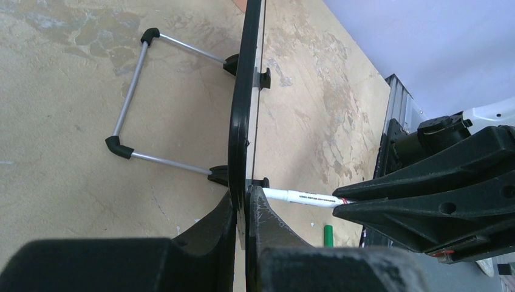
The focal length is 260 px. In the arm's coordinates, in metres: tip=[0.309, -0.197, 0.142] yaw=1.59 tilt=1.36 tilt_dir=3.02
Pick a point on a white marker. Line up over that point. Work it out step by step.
White marker: pixel (326, 201)
Going straight down, the gripper lands at: (174, 229)
Gap right in the picture ≈ 0.089 m
Gap up in the picture ≈ 0.016 m
Picture right, in the arm's axes = (cos(yaw), sin(yaw)) = (cos(1.59), sin(1.59)) = (-0.019, 1.000)
Picture up, in the arm's axes = (-sin(yaw), cos(yaw)) = (-1.000, -0.019)
Move = gap right × picture right + gap up × picture up = 0.089 × (-0.019, 1.000) + 0.016 × (-1.000, -0.019) = (-0.018, 0.089) m
Target = tip + move = (0.309, -0.197) + (-0.018, 0.089) = (0.291, -0.108) m
Length of the move = √((-0.018)² + 0.089²) = 0.091 m
Lined up already (within 0.02 m)? 0.091 ≥ 0.02, so no
